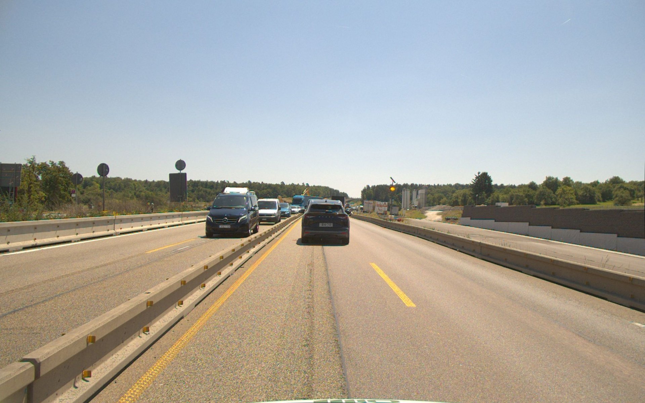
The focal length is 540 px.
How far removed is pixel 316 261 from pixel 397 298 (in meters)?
5.30

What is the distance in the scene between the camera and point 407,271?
41.4 ft

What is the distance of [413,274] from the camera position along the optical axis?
11903mm

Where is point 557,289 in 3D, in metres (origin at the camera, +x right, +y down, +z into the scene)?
(4.53, 1.71, 10.68)

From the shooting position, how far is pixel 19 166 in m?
49.7

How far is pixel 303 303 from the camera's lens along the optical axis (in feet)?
27.0

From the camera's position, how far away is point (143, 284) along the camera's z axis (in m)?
10.0

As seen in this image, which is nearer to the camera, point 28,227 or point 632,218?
point 28,227

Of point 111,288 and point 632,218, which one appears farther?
point 632,218

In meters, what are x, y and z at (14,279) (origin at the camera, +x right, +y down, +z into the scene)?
(-6.14, 1.51, 10.64)

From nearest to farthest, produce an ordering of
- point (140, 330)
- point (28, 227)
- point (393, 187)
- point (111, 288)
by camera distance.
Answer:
point (140, 330), point (111, 288), point (28, 227), point (393, 187)

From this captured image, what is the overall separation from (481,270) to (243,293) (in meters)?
6.93

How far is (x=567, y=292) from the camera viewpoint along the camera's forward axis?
10447 millimetres

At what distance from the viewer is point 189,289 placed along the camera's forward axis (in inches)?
306

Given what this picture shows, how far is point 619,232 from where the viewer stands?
224 ft

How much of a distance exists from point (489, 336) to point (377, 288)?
11.4 feet

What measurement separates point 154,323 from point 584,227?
8137 centimetres

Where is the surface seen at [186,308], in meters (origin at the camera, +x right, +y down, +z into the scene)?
(-1.88, 1.39, 7.21)

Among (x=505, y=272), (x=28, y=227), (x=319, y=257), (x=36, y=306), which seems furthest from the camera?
(x=28, y=227)

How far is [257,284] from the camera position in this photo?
1008 cm

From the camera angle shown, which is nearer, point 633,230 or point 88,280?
point 88,280

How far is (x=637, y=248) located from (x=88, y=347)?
7100 cm

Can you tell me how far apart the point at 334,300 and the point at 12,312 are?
456 cm
